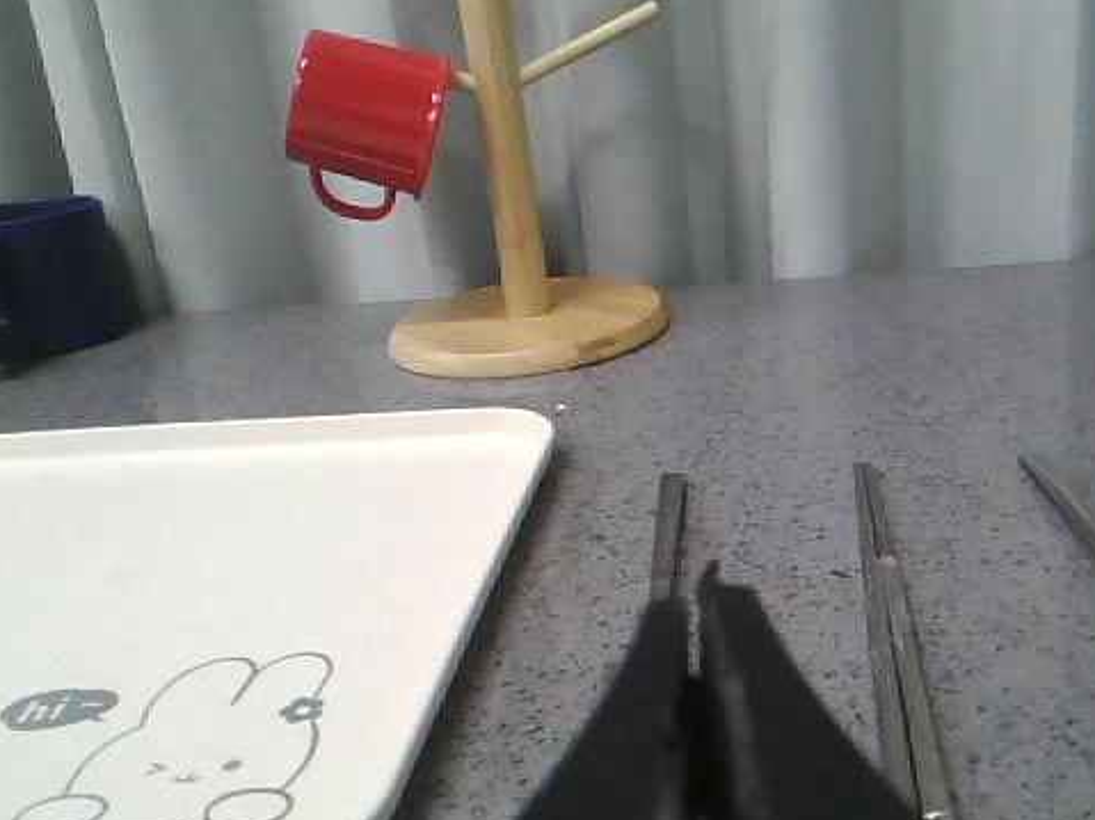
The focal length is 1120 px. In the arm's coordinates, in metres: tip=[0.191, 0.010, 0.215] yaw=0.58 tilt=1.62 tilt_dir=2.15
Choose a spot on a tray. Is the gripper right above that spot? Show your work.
Tray: pixel (218, 613)
Going straight down, the gripper lands: below the image
Offset right in the image: about -0.161 m
Offset up in the image: about 0.210 m
Image right, in the arm's axes = (cos(yaw), sin(yaw)) = (cos(0.58), sin(0.58)) = (0.836, 0.548)
Image up, in the arm's axes = (-sin(yaw), cos(yaw)) = (-0.548, 0.836)
Move = offset right * image right + offset up * image up = -0.161 * (0.836, 0.548) + 0.210 * (-0.548, 0.836) = (-0.250, 0.087) m
Target = tip + move = (0.191, 0.010) + (-0.250, 0.087) = (-0.059, 0.097) m
Distance to move = sqrt((-0.250)^2 + 0.087^2) = 0.265 m
Lined up (within 0.02 m)? 0.265 >= 0.02, so no
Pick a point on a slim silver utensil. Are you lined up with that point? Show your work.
Slim silver utensil: pixel (899, 679)
Going straight down, the gripper lands: below the image
Offset right in the image: about 0.040 m
Offset up in the image: about 0.153 m
Image right, in the arm's axes = (cos(yaw), sin(yaw)) = (cos(0.58), sin(0.58)) = (0.836, 0.548)
Image up, in the arm's axes = (-sin(yaw), cos(yaw)) = (-0.548, 0.836)
Move = offset right * image right + offset up * image up = 0.040 * (0.836, 0.548) + 0.153 * (-0.548, 0.836) = (-0.050, 0.150) m
Target = tip + move = (0.191, 0.010) + (-0.050, 0.150) = (0.141, 0.160) m
Distance to move = sqrt((-0.050)^2 + 0.150^2) = 0.158 m
Lined up (within 0.02 m)? 0.158 >= 0.02, so no
